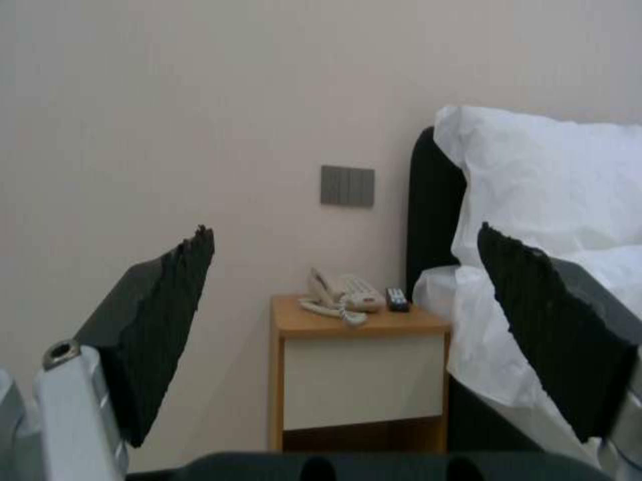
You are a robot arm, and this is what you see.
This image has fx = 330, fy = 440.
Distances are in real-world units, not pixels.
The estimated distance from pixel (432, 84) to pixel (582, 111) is 60 centimeters.
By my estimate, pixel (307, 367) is 67 centimeters from the camera.
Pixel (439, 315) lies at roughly 80 centimeters from the camera.
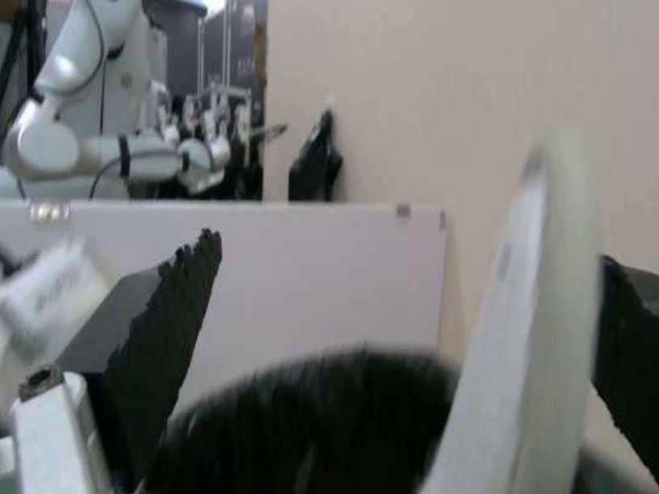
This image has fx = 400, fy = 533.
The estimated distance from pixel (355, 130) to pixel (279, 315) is 72 centimeters.
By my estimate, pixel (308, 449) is 22 centimeters from the camera.
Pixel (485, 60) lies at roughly 92 centimeters from the camera.
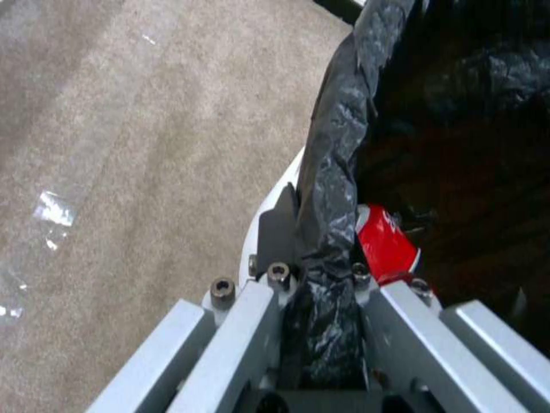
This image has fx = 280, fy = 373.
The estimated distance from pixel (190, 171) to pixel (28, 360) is 29 centimeters.
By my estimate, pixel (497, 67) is 17 centimeters from the camera.
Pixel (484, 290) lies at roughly 21 centimeters from the camera.
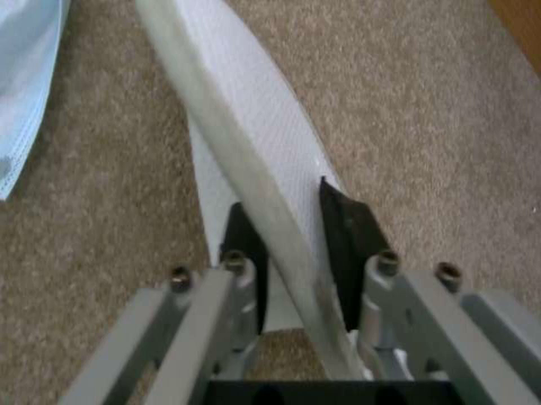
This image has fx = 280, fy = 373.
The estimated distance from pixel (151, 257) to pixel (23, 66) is 7 centimeters.
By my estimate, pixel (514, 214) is 27 centimeters from the camera.
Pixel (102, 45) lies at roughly 13 centimeters from the camera.
